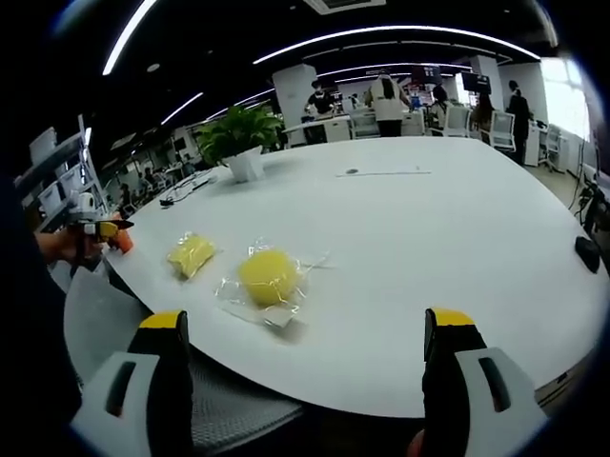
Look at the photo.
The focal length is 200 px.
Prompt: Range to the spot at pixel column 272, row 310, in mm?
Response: 235

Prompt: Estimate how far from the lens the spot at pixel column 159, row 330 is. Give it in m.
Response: 0.065

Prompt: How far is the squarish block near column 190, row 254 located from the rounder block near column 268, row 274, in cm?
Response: 20.4

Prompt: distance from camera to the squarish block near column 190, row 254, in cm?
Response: 34.7

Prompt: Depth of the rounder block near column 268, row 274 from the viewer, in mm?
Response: 253

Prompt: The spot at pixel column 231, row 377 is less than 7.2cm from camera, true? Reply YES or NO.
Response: NO

